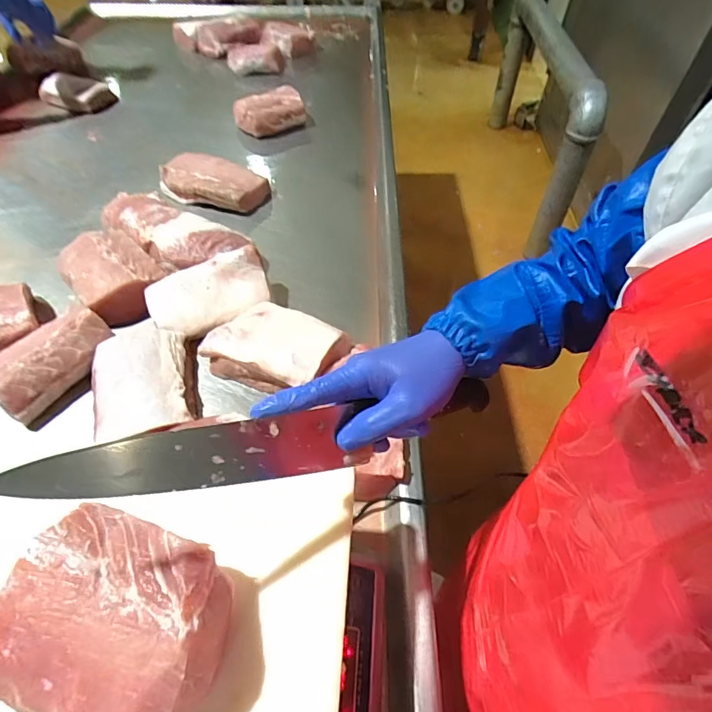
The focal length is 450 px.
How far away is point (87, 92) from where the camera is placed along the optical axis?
1.172m

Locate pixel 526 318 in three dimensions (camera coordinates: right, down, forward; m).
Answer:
(0.129, -0.028, 0.340)

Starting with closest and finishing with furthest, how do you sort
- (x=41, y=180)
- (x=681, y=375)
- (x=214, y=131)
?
(x=681, y=375), (x=41, y=180), (x=214, y=131)

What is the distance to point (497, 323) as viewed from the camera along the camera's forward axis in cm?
34.1

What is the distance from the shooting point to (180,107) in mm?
1236

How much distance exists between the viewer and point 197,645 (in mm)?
288

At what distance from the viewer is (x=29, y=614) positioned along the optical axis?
293 mm

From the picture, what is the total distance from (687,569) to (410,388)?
196mm

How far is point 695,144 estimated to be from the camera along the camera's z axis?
261 millimetres

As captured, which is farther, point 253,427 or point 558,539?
point 253,427

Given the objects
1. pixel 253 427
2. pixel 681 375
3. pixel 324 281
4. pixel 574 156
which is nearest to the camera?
pixel 681 375

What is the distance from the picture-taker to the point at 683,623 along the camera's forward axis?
0.170m

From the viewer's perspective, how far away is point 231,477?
0.312 m

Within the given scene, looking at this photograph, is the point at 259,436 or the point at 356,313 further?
the point at 356,313

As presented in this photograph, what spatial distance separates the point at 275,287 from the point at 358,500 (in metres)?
0.398

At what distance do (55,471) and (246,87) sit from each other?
1.406 m

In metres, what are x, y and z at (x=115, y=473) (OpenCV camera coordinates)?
(-0.146, 0.072, 0.273)

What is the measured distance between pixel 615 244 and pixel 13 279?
0.949 m

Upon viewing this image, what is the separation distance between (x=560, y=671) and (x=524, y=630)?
47 mm

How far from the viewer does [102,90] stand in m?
1.192

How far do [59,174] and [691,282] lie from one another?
1221 millimetres

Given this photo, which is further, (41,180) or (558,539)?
(41,180)

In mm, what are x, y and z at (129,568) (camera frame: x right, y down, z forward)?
(-157, 147, 310)
